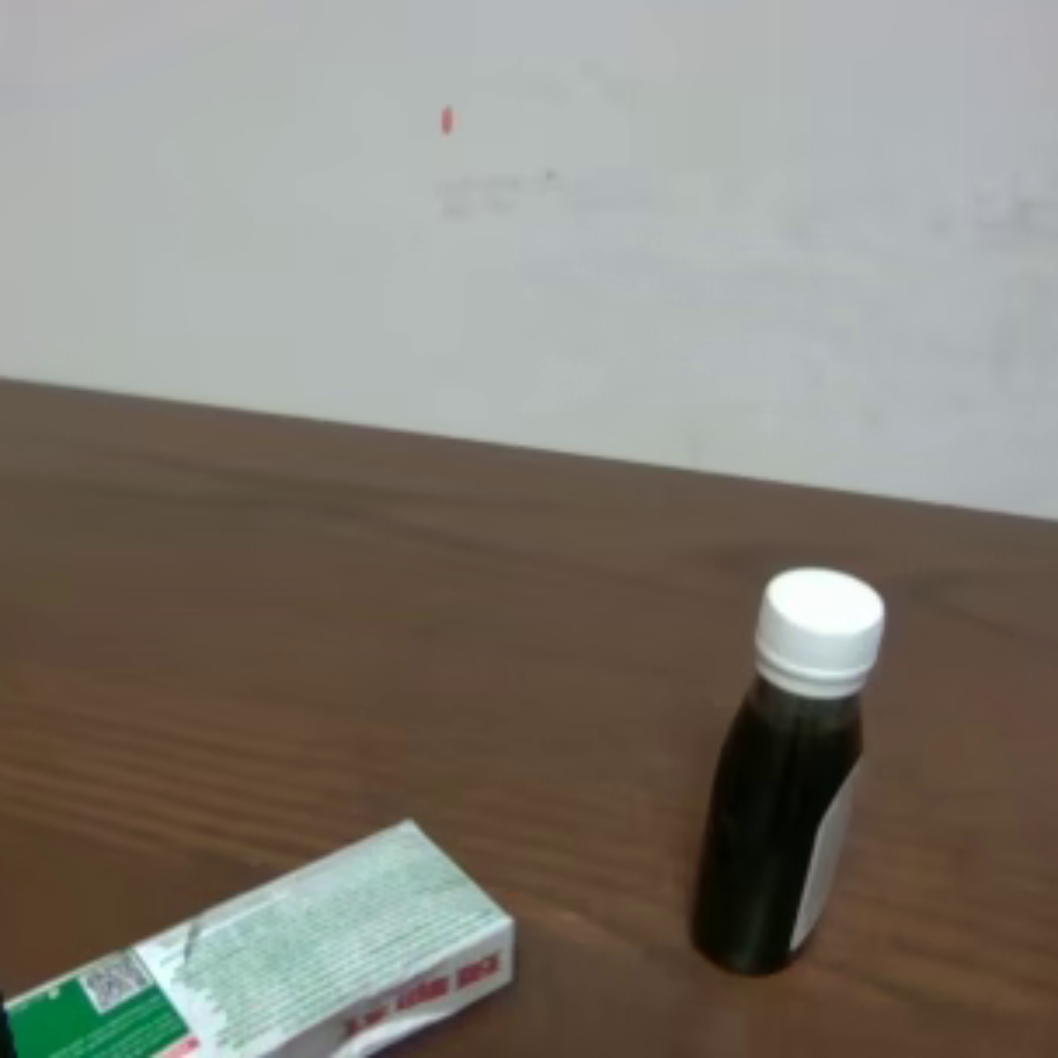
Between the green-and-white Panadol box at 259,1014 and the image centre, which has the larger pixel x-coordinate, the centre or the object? the centre
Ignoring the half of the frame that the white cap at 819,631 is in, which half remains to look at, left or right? left
